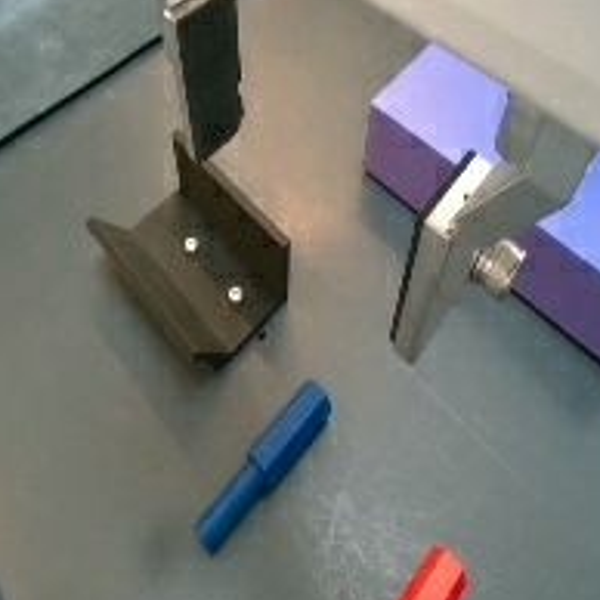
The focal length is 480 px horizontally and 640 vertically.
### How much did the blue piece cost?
Can't tell from the photo.

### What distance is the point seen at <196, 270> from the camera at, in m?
0.360

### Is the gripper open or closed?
Open.

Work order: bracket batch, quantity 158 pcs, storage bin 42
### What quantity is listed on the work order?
The work order lists a quantity of 158 pcs.

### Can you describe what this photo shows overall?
A robot gripper with two metal fingers is held over a grey surface. Below it are a dark angled holder with two screws, a blue peg-like piece and part of a red piece. A purple block sits behind the finger on the right.

